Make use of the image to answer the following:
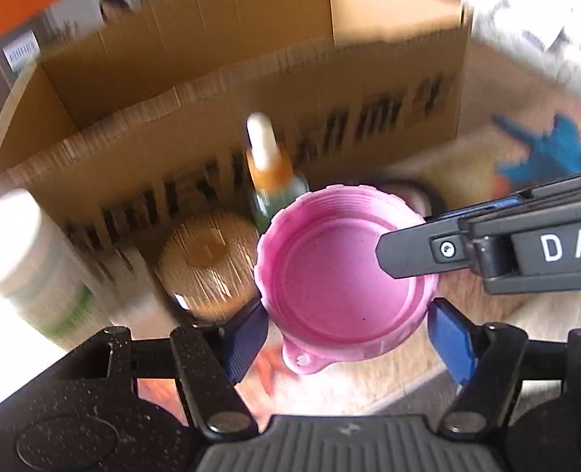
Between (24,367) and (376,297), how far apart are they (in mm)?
258

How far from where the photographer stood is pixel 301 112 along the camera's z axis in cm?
21.6

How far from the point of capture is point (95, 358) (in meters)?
0.085

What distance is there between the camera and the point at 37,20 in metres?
0.782

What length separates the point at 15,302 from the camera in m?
0.154

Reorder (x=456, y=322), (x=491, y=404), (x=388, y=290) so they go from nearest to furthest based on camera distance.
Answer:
(x=491, y=404)
(x=456, y=322)
(x=388, y=290)

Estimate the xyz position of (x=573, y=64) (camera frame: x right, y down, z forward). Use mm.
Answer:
(390, -239, 419)

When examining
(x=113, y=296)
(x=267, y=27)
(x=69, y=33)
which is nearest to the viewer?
(x=113, y=296)

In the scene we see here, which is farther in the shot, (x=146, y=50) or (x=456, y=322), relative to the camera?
(x=146, y=50)

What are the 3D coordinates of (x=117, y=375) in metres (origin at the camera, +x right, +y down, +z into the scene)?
(-0.038, 0.030, 0.076)

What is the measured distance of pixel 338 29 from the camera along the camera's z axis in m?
0.392

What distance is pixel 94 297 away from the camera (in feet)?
0.634

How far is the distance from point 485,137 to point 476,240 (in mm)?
236

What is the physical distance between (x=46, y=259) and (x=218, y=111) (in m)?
0.111

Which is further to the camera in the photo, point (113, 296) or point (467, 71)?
point (467, 71)

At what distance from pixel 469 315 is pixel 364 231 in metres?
0.091

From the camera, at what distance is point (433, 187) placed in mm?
269

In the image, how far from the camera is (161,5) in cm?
32.4

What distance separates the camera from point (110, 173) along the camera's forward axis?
19.5 cm

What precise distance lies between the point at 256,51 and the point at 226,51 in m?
0.033

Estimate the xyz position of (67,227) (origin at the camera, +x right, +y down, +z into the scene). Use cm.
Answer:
(-12.9, -0.3, 20.5)

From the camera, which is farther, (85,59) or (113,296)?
(85,59)

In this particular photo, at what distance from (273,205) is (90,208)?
0.103 meters
